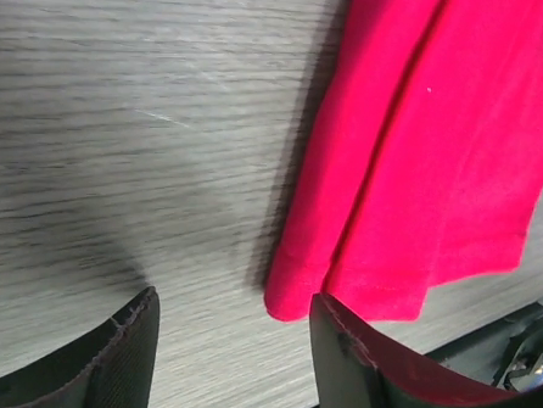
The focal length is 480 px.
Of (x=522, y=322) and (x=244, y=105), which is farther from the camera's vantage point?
(x=522, y=322)

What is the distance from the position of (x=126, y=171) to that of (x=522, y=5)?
14.7 cm

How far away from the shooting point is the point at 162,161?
0.13m

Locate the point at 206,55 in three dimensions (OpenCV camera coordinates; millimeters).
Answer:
(-17, -38, 125)

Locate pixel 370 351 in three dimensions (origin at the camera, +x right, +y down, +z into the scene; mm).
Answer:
(19, 28, 91)

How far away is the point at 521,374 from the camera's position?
0.43 meters

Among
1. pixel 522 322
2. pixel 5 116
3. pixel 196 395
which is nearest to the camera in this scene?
pixel 5 116

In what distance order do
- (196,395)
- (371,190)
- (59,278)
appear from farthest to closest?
(196,395) → (371,190) → (59,278)

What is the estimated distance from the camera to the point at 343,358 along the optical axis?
0.09 m

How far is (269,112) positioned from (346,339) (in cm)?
7.4

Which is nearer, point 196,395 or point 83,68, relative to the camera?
point 83,68

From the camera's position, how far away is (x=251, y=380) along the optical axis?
206mm

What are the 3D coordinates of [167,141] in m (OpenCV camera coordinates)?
(-0.028, -0.017, 0.129)

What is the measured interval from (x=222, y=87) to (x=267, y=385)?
14.3 centimetres

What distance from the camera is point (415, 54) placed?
6.01 inches

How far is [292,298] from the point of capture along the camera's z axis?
0.17 meters

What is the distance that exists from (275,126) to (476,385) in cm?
9.7

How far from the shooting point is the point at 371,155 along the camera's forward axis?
0.16m

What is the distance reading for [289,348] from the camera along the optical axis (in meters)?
0.21

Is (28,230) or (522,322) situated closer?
(28,230)

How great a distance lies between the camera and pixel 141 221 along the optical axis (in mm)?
136

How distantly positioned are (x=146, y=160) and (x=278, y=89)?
44 mm

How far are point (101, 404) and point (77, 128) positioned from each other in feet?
0.22
